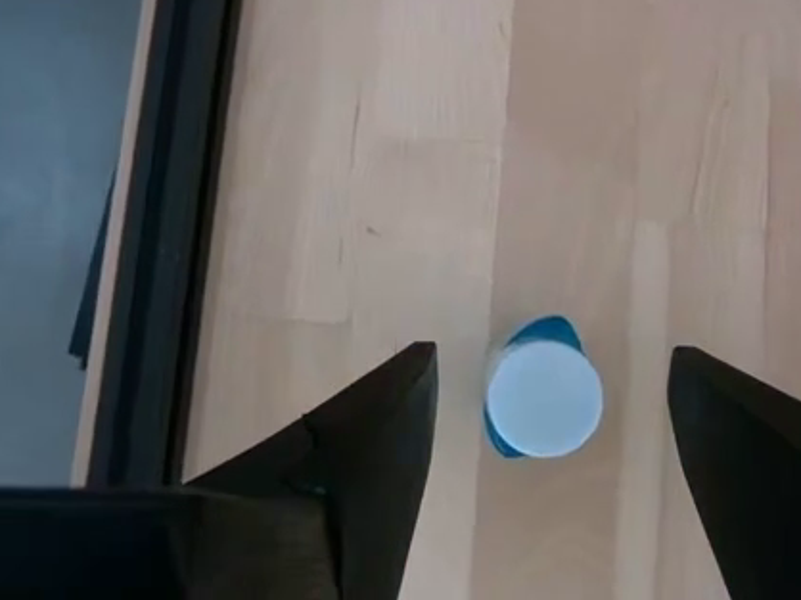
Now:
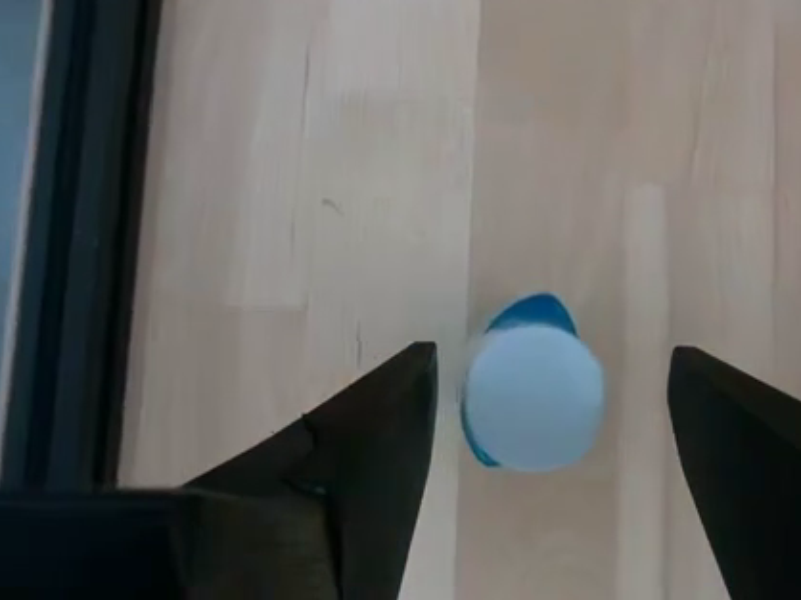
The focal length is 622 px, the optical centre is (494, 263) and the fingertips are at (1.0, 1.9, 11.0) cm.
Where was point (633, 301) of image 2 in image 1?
[635, 322]
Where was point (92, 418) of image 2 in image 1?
[165, 421]
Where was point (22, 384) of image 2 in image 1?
[108, 391]
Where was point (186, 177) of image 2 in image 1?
[250, 208]
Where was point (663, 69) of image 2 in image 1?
[670, 122]
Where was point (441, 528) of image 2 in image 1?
[459, 516]
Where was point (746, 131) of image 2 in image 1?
[742, 177]
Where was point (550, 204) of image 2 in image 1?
[565, 235]
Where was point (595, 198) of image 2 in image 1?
[604, 231]
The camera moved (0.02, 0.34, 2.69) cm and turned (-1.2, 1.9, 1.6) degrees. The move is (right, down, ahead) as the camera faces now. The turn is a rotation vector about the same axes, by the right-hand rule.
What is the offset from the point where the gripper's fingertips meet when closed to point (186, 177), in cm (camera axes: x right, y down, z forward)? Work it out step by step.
In image 1: (250, 208)
Lens distortion: small
With the camera's turn undone = (250, 208) rotated by (1.2, -1.9, -1.6) degrees = (224, 201)
Parallax in x = 224 − 186 = 38 px
Pixels from centre = 224 − 494 = -270 px
Depth = (focal length × move right − pixels from centre × move ahead) ÷ parallax = (622 × 0.02 − (-270) × 2.69) ÷ 38 = (12.44 − (-726.3)) ÷ 38 = 738.74 ÷ 38 = 19.4 cm
Right of the camera = (x − centre x) × depth ÷ focal length = (186 − 494) × 19.4 ÷ 622 = -9.6 cm
Down from the camera = (y − centre y) × depth ÷ focal length = (177 − 263) × 19.4 ÷ 622 = -2.7 cm
From the fingertips = (right, down, depth) − fingertips = (-9.6, -2.7, 19.4) − (1.0, 1.9, 11.0) = (-10.6, -4.6, 8.4) cm
Between the fingers? no
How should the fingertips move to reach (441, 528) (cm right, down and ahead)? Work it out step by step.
In image 1: (459, 516)
Lens distortion: small
With the camera's turn undone = (459, 516) rotated by (1.2, -1.9, -1.6) degrees = (446, 503)
Parallax in y = 503 − 528 = -25 px
Pixels from centre = 503 − 263 = 240 px
Depth = (focal length × move down − pixels from centre × move ahead) ÷ parallax = (622 × 0.34 − 240 × 2.69) ÷ (-25) = (211.48 − 645.6) ÷ (-25) = -434.12 ÷ (-25) = 17.4 cm
Right of the camera = (x − centre x) × depth ÷ focal length = (441 − 494) × 17.4 ÷ 622 = -1.5 cm
Down from the camera = (y − centre y) × depth ÷ focal length = (528 − 263) × 17.4 ÷ 622 = 7.4 cm
From the fingertips = (right, down, depth) − fingertips = (-1.5, 7.4, 17.4) − (1.0, 1.9, 11.0) = (-2.5, 5.5, 6.4) cm
Between the fingers? no
